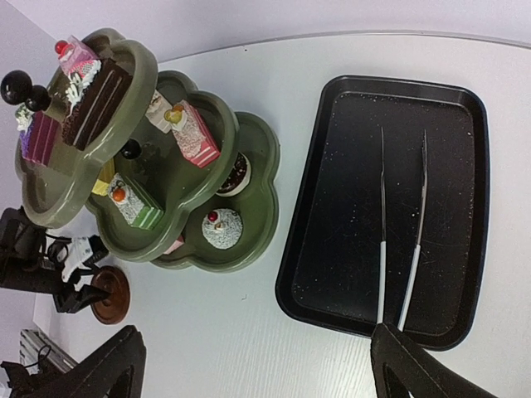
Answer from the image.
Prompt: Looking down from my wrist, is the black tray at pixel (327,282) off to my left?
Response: No.

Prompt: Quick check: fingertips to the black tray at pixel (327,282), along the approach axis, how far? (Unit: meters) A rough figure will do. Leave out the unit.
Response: 0.19

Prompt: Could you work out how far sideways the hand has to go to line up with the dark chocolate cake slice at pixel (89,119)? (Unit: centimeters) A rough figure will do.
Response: left 12

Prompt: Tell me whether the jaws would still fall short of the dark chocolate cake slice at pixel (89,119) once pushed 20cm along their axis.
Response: No.

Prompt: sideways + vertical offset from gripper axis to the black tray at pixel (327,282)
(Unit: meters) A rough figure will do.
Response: right 0.09 / down 0.15

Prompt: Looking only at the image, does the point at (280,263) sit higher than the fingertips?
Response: Yes.

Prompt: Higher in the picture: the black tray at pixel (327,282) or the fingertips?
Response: The black tray at pixel (327,282).

